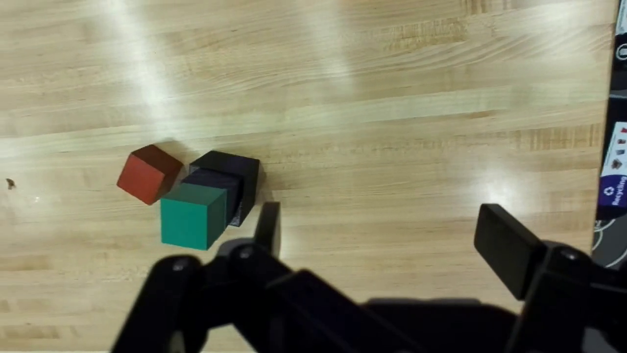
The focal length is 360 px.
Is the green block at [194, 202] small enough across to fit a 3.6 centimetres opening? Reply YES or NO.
NO
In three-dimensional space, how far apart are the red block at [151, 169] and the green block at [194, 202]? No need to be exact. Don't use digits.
fifteen centimetres
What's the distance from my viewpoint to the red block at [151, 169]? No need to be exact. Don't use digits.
forty-four centimetres
